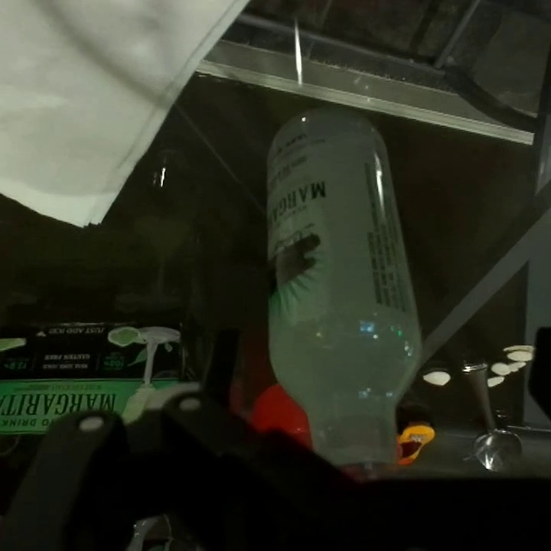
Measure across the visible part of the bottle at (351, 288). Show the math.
Actual span ≈ 4.4 cm
Endpoints: (274, 290), (413, 287)
Apparent span = √((413 - 274)² + (290 - 287)²) = 139 px
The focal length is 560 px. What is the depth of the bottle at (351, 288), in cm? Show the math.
Depth = focal length × actual span / apparent span = 560 × 4.4 / 139 = 17.7 cm
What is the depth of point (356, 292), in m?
0.16
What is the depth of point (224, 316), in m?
0.36
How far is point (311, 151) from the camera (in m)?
0.20
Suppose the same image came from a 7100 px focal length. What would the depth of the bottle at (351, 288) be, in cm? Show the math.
Depth = focal length × actual span / apparent span = 7100 × 4.4 / 139 = 224.7 cm
